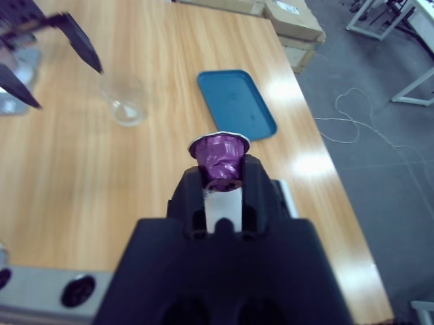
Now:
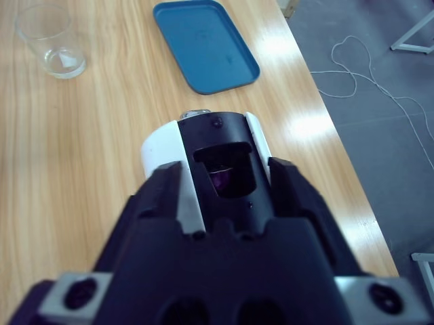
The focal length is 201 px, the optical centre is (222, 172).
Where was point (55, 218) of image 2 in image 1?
[110, 239]
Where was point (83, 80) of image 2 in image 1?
[140, 128]
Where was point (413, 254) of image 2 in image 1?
[412, 302]
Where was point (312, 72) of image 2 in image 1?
[316, 119]
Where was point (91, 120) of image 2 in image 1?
[145, 161]
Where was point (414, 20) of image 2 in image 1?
[415, 76]
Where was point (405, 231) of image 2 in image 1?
[405, 277]
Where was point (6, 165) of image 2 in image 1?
[75, 192]
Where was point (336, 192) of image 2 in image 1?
[338, 236]
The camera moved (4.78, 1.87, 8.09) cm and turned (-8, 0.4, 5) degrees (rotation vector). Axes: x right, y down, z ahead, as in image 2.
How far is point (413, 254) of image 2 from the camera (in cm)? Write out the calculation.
Match in image 1: (412, 302)
Lens distortion: too large to triangulate
Estimated depth ≈ 135.1 cm
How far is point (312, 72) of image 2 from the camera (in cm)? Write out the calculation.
Match in image 1: (316, 119)
Lens distortion: small
Without the rotation = (316, 119) rotated by (8, -0.4, -5) degrees = (313, 79)
Parallax in y = 79 - 72 = 7 px, too small to triangulate
Estimated depth ≈ 165.5 cm
